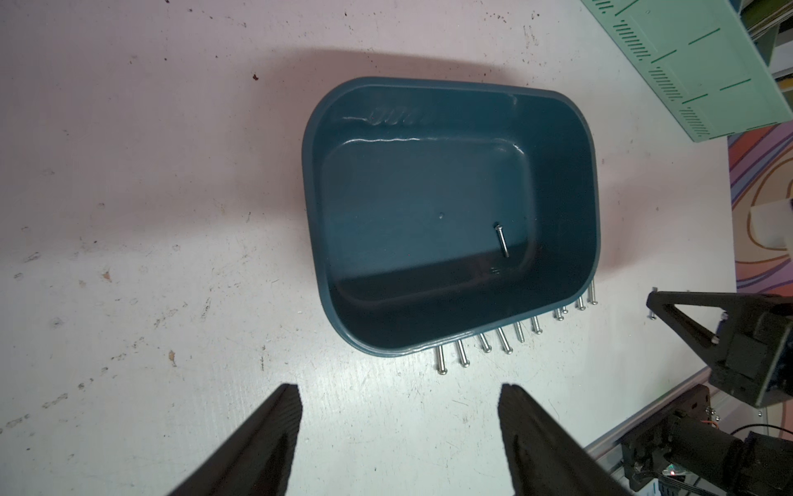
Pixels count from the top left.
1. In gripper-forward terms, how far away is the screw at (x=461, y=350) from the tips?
13.2 centimeters
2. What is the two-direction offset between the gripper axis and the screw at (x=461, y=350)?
6.2 centimeters right / 11.7 centimeters down
